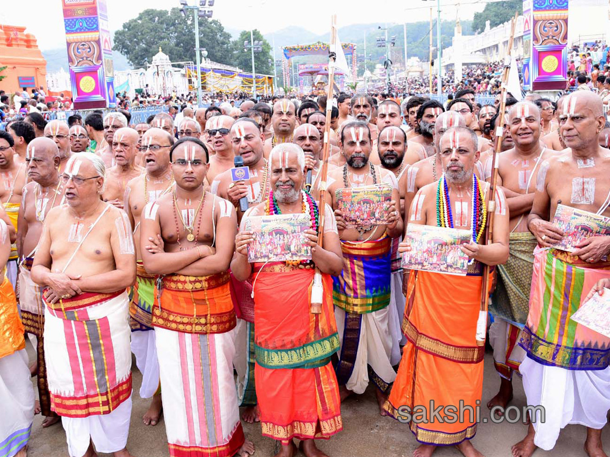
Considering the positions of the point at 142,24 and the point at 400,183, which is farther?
the point at 142,24

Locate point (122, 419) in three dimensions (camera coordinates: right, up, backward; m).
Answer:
(-1.28, -1.35, -3.83)

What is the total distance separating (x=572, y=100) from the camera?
360cm

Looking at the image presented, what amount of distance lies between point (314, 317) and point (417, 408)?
97 cm

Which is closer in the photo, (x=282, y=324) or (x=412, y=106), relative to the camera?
(x=282, y=324)

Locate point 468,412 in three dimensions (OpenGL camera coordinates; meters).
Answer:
(1.10, -1.24, -3.71)

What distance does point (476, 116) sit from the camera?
31.8 ft

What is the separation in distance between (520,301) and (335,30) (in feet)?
7.99

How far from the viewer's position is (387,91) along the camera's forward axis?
31.8 metres

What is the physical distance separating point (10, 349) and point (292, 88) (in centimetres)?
6985

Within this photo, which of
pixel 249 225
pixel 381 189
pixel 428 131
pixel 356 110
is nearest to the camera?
pixel 249 225

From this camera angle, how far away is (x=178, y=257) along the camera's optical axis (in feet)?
11.5

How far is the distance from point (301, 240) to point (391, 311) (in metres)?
1.66

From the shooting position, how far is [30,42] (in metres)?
37.4

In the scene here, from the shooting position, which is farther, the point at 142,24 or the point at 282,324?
the point at 142,24

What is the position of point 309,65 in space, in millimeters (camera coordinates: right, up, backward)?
(463, 17506, -58730)

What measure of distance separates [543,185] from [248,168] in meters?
2.31

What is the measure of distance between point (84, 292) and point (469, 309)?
2512 mm

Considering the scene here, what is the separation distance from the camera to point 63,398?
3602 millimetres

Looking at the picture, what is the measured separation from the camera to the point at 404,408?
12.8 feet

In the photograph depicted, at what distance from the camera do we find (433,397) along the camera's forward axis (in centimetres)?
371

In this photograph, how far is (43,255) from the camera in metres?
3.63

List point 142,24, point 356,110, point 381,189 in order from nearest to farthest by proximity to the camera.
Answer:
1. point 381,189
2. point 356,110
3. point 142,24
